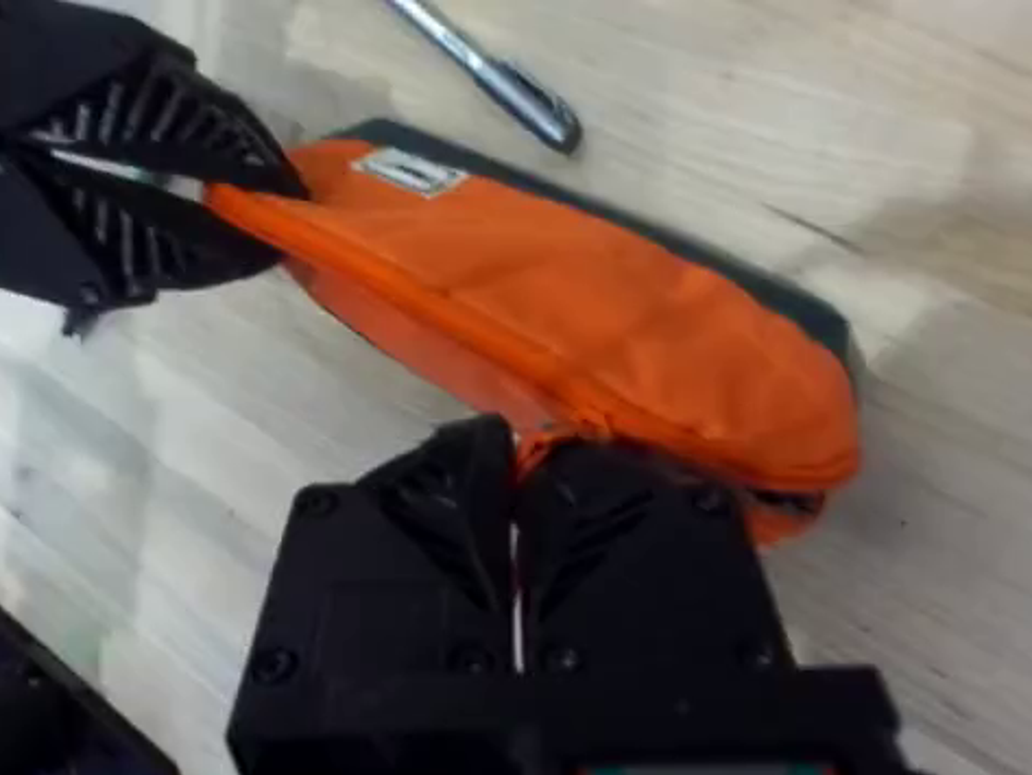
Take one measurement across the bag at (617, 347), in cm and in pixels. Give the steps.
Actual span ≈ 20.7 cm
Opposite edges: (223, 185), (859, 446)
Span in the image = √((859 - 223)² + (446 - 185)²) = 687 px
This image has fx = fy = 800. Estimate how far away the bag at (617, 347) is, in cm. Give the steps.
Depth = focal length × actual span / span in the image = 800 × 20.7 / 687 = 24.1 cm
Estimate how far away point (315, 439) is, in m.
0.365
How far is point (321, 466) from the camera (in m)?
0.365
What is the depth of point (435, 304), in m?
0.224
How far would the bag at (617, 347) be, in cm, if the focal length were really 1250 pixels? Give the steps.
Depth = focal length × actual span / span in the image = 1250 × 20.7 / 687 = 37.7 cm
